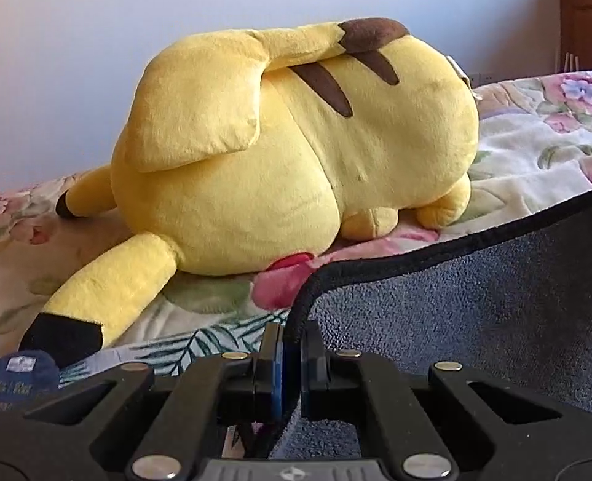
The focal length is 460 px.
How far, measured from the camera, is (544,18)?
140.5 cm

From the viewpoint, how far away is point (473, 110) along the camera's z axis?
1.442 ft

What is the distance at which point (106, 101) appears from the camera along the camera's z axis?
128.6 cm

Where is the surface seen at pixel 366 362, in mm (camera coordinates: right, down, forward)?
(16, 27, 99)

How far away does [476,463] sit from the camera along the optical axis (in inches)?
2.66

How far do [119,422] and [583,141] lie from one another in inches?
28.61

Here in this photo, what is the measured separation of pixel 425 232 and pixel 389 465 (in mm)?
427

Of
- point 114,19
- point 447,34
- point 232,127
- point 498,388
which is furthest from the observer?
point 447,34

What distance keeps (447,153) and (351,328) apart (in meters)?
0.33

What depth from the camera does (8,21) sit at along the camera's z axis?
3.511 feet

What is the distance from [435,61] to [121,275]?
359mm

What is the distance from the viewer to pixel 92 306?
1.077 feet

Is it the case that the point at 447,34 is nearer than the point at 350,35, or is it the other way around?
the point at 350,35

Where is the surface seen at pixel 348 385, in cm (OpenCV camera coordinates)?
(1.2, 3.2, 9.7)

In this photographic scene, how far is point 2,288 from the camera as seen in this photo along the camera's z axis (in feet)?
1.40

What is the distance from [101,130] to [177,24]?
0.41 meters

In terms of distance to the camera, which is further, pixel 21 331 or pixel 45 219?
pixel 45 219

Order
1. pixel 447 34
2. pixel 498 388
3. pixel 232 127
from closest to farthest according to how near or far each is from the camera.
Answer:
pixel 498 388 → pixel 232 127 → pixel 447 34

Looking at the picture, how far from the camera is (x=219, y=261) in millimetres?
396

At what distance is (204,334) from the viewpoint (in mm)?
336

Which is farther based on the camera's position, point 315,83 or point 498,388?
point 315,83

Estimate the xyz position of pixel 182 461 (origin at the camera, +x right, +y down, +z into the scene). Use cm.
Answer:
(-1.7, 3.3, 6.1)

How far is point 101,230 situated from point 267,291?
0.822 ft
